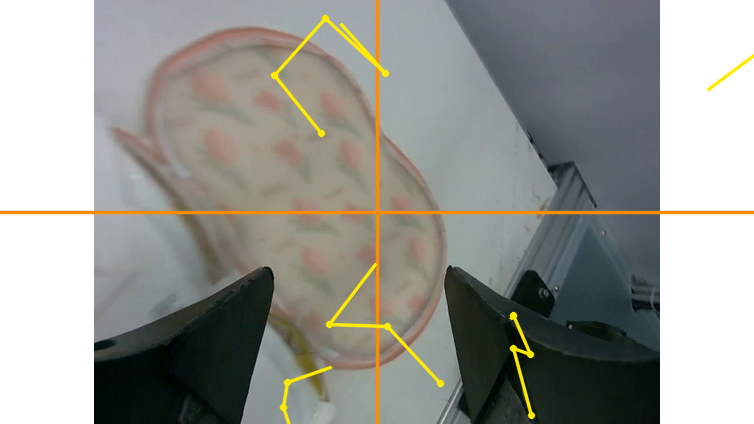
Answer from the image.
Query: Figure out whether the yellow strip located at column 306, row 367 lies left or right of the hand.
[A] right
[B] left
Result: [B]
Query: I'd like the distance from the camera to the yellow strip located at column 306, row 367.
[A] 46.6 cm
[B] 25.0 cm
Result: [B]
